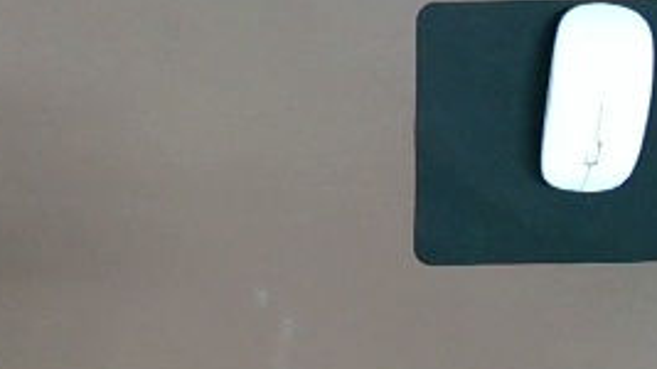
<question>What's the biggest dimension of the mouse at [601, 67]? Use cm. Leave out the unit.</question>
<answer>11.1</answer>
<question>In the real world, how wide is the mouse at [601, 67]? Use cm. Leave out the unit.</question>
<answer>6.0</answer>
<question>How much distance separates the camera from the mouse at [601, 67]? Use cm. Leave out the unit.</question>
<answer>54.9</answer>
